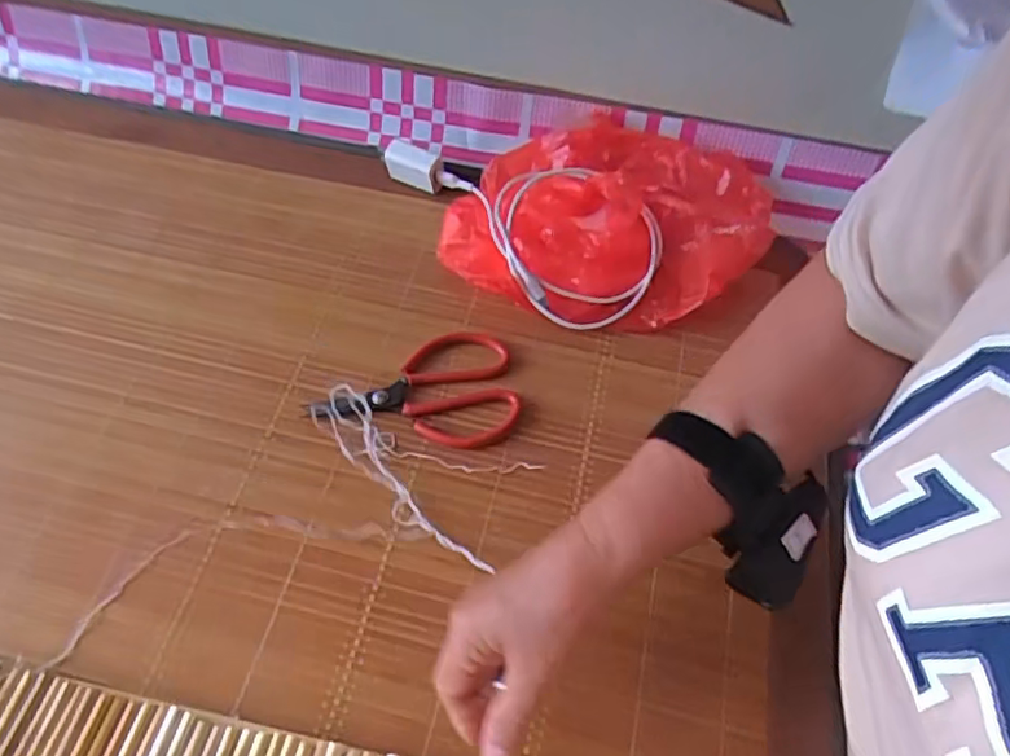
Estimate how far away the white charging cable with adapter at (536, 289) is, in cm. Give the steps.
Edges: (398, 139), (605, 328)
Physical span ≈ 24.0 cm
Span in pixels = √((605 − 398)² + (328 − 139)²) = 280 px
Focal length ≈ 720 px
Depth = focal length × physical span ÷ span in pixels = 720 × 24.0 ÷ 280 = 61.7 cm
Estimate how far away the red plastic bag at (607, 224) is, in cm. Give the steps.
Edges: (479, 182), (760, 261)
Physical span ≈ 24.1 cm
Span in pixels = √((760 − 479)² + (261 − 182)²) = 292 px
Depth = focal length × physical span ÷ span in pixels = 720 × 24.1 ÷ 292 = 59.4 cm
